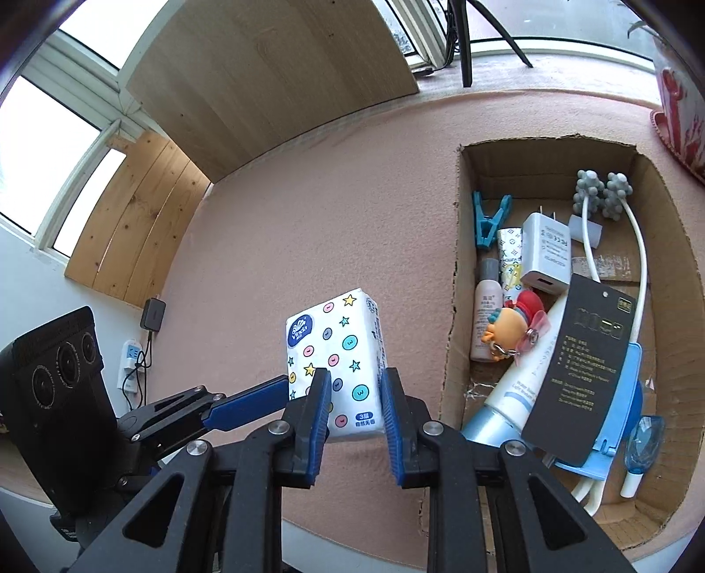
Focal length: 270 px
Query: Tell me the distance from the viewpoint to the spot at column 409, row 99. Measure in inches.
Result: 13.0
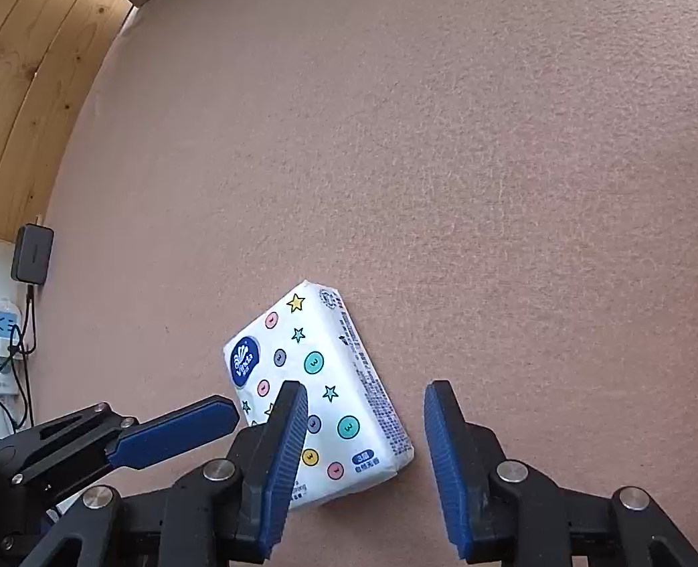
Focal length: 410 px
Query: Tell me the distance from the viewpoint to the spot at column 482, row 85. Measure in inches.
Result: 6.0
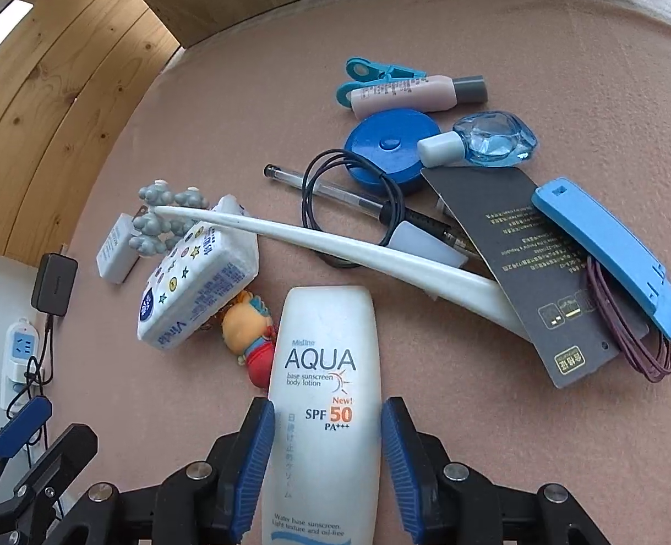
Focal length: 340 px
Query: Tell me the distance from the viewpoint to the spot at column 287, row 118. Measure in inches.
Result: 8.3
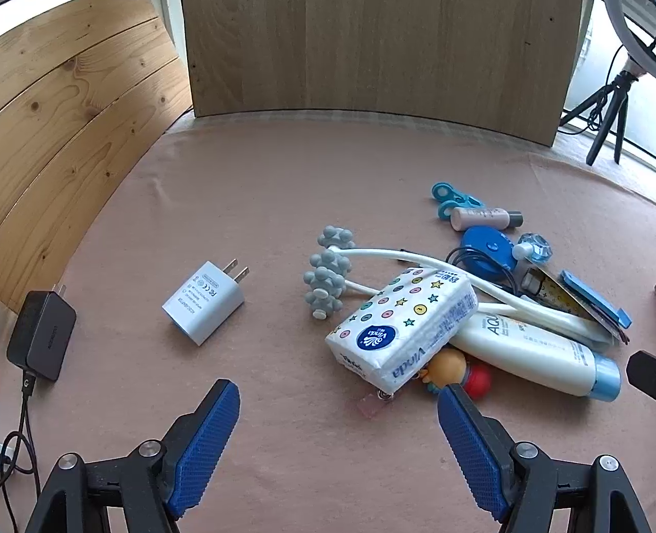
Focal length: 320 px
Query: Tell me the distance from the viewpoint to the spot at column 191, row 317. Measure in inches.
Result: 7.2
